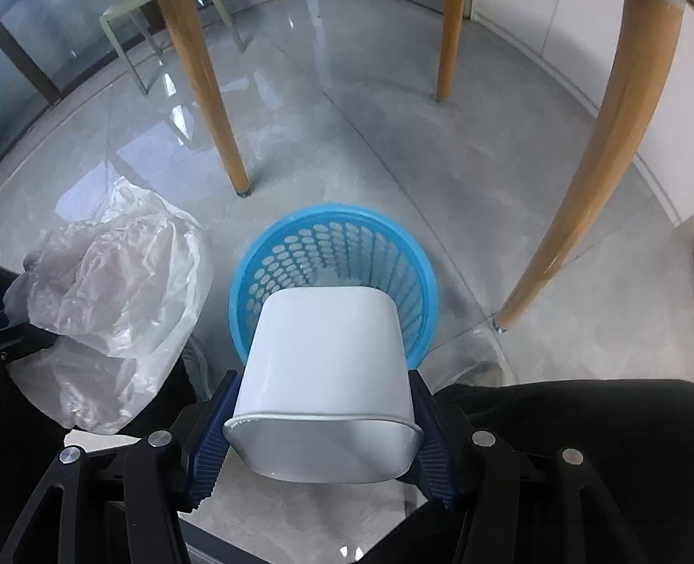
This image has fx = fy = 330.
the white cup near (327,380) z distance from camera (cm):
8.8
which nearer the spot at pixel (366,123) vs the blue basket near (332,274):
blue basket near (332,274)
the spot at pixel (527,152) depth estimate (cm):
77.3
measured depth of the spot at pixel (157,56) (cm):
116.4
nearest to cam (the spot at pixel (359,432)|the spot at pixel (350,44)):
spot at pixel (359,432)
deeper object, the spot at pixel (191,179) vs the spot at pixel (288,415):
spot at pixel (191,179)
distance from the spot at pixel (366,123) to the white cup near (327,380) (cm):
88.4
